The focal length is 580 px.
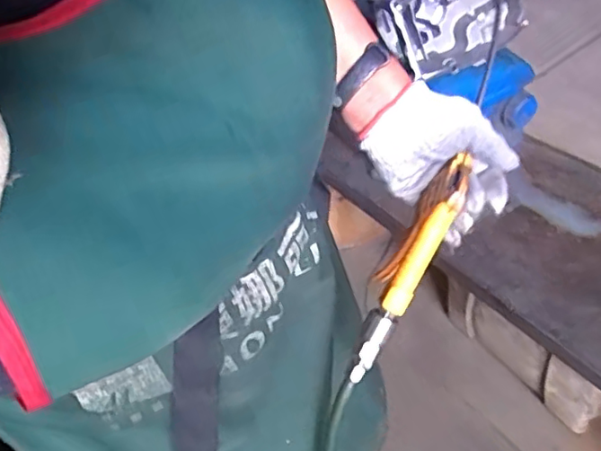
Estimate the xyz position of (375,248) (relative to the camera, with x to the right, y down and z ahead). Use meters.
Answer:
(0.152, 0.046, 1.174)

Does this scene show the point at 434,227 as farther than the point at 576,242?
No

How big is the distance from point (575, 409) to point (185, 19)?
1179 millimetres

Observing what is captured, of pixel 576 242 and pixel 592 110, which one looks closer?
pixel 576 242

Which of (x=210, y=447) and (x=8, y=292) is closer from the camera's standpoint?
(x=8, y=292)

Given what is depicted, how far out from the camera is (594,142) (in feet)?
4.224

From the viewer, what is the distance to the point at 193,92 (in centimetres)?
25.2

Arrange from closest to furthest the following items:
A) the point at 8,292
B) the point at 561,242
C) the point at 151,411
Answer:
the point at 8,292, the point at 151,411, the point at 561,242

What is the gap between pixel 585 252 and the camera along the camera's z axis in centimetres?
104.8

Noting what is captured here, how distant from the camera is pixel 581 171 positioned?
1226 millimetres

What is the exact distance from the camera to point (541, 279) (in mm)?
999

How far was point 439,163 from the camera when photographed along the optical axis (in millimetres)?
505

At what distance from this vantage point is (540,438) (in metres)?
1.216

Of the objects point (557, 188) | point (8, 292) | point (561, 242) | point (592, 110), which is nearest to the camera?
point (8, 292)

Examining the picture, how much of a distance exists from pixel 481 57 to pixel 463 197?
0.731 metres

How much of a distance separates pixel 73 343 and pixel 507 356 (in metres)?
1.187

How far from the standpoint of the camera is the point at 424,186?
517mm

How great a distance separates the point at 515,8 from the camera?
110.5cm

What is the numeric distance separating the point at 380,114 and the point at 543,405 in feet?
3.392

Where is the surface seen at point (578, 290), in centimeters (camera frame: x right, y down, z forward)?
(46.6, 10.9, 97.4)

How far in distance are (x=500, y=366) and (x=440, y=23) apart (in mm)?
769

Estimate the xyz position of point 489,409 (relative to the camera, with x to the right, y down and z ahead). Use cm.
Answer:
(41.0, 39.9, 126.5)

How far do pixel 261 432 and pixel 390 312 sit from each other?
168 mm
